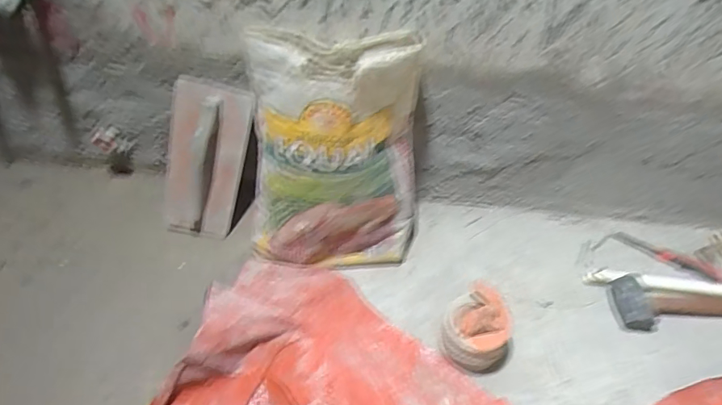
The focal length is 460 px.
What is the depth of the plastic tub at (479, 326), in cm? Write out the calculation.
Endpoints: (477, 280), (477, 373)
Real span ≈ 16.6 cm
Span in pixels = 373 − 280 = 93 px
Depth = focal length × real span ÷ span in pixels = 460 × 16.6 ÷ 93 = 82.1 cm
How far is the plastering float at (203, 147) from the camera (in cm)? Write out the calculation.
Endpoints: (215, 82), (197, 233)
Real span ≈ 31.4 cm
Span in pixels = √((215 − 197)² + (233 − 82)²) = 152 px
Depth = focal length × real span ÷ span in pixels = 460 × 31.4 ÷ 152 = 95.0 cm
